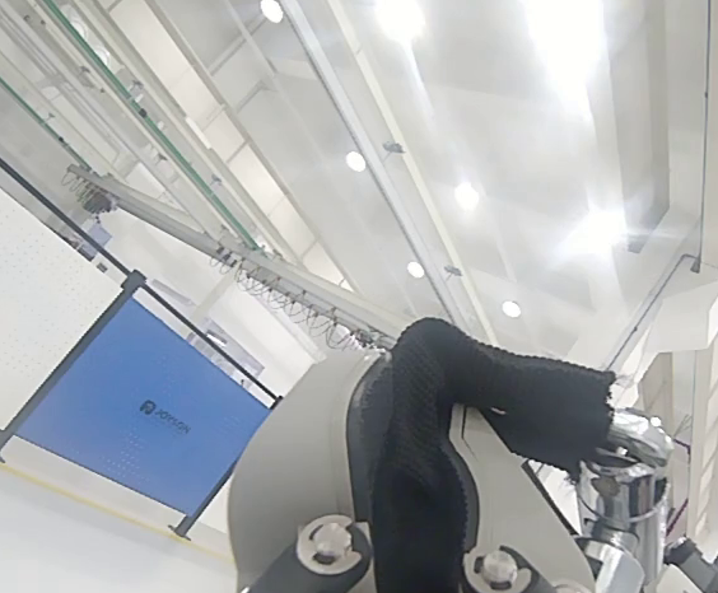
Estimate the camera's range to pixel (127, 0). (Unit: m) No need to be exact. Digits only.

5.9

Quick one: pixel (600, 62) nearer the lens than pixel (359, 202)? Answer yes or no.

yes

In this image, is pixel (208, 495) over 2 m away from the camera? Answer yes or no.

yes

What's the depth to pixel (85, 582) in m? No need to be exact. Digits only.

2.5

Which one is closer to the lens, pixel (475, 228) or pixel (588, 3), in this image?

pixel (588, 3)

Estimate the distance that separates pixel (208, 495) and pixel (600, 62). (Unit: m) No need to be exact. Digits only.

3.6

